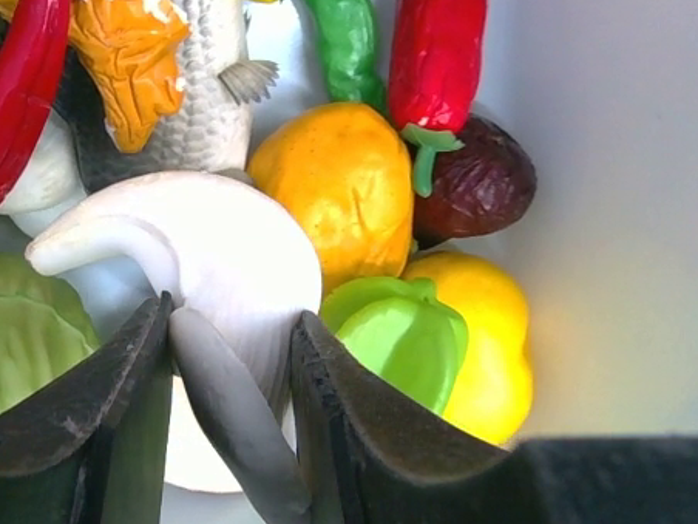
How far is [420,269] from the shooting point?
0.831 ft

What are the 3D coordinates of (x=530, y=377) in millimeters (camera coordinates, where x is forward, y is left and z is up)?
(259, -65, -42)

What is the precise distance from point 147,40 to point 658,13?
14.1cm

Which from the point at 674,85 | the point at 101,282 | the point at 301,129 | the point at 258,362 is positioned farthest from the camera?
the point at 301,129

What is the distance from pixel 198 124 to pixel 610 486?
0.190 m

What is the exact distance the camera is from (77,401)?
86mm

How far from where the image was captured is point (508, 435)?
265mm

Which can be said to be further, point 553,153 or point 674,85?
point 553,153

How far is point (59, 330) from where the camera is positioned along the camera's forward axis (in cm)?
20.5

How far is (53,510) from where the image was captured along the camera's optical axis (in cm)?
5.3

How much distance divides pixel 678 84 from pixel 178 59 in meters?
0.141

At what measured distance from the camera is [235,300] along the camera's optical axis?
0.135 metres

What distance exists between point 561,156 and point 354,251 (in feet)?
0.274

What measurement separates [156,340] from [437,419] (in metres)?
0.054

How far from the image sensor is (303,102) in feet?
0.837

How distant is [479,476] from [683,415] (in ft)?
0.641

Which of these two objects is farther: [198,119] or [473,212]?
[473,212]

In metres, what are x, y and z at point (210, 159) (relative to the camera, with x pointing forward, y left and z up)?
(0.215, 0.046, 0.034)

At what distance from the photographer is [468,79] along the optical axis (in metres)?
0.228

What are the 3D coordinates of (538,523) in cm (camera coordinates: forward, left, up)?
(3.4, -0.9, -1.2)

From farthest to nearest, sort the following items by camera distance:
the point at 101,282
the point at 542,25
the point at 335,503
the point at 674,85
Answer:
the point at 542,25
the point at 674,85
the point at 101,282
the point at 335,503

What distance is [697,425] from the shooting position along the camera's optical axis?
0.208 meters
